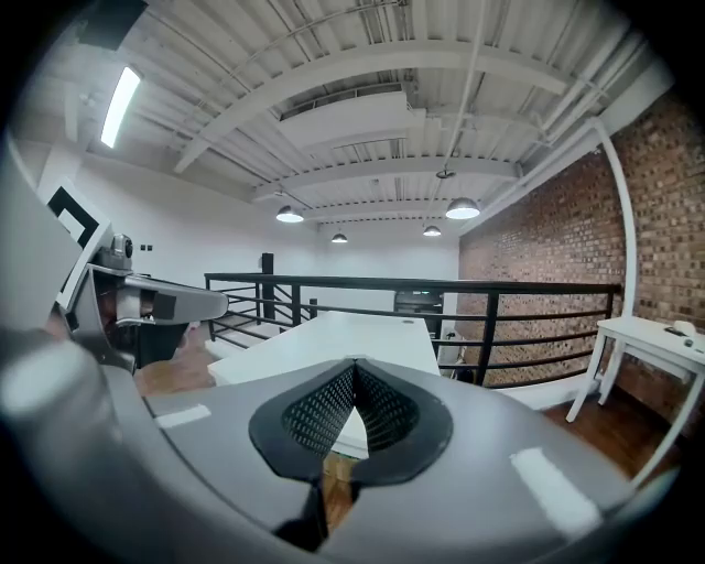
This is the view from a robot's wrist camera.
Depth-wise, which is further back, the spot at pixel (x=480, y=226) or the spot at pixel (x=252, y=316)?
Answer: the spot at pixel (x=480, y=226)
How distant is the spot at pixel (x=252, y=316) from the spot at pixel (x=447, y=228)?
Answer: roughly 632 cm
Need to know if the spot at pixel (x=437, y=250) is further from the camera than the spot at pixel (x=468, y=158).
Answer: yes
As seen in the photo, which lies farther from the camera: the spot at pixel (x=447, y=228) or the spot at pixel (x=375, y=210)?
Answer: the spot at pixel (x=447, y=228)
What's the depth to the spot at pixel (x=370, y=261)?
Answer: roughly 634 cm
